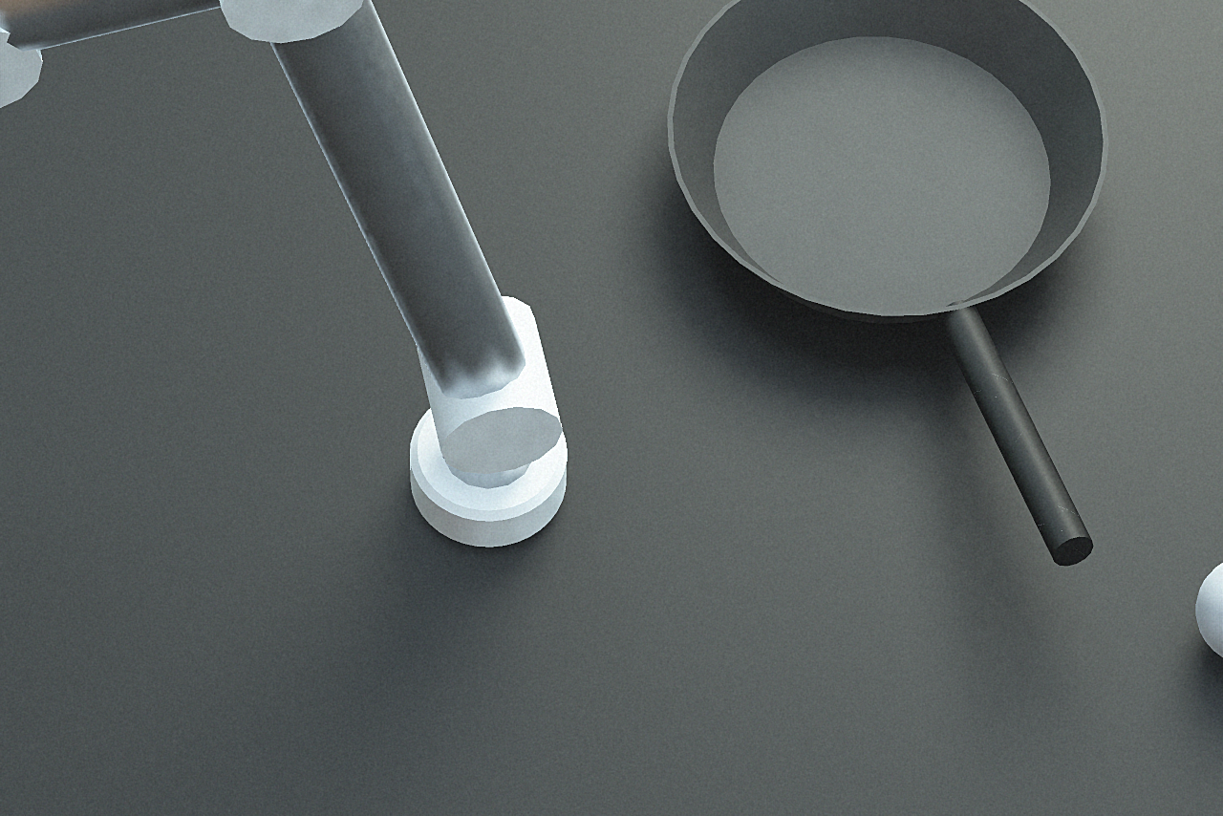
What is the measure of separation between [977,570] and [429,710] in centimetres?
29.6

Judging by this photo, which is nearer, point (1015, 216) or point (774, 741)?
point (774, 741)

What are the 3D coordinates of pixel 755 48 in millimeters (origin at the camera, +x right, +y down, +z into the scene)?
(80, -200, 2375)

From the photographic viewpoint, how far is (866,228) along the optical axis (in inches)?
91.76

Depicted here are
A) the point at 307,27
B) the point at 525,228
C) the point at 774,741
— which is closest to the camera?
the point at 307,27

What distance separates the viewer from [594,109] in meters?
2.373

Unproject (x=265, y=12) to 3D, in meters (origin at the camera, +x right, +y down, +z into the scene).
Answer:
(-0.146, -0.167, 1.801)

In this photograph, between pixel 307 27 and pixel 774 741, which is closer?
pixel 307 27

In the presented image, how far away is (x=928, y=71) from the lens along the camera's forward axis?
238.7 centimetres

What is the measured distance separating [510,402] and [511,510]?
0.314 feet

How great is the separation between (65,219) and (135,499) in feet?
0.598

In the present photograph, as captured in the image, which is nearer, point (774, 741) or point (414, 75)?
point (774, 741)

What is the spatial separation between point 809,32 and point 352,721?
494 mm

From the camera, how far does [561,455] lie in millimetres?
2217

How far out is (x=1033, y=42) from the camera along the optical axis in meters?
2.364

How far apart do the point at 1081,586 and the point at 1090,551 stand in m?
0.063

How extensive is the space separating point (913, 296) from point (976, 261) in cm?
4.2

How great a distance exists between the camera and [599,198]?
234.2cm

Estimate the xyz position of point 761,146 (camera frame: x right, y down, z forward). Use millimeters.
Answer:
(83, -144, 2357)

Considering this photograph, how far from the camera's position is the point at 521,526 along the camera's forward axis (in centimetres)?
221.1

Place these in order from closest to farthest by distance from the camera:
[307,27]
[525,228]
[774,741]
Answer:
[307,27] < [774,741] < [525,228]

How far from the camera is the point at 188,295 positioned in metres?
2.302

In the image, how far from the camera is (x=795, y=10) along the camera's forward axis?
238.0 centimetres
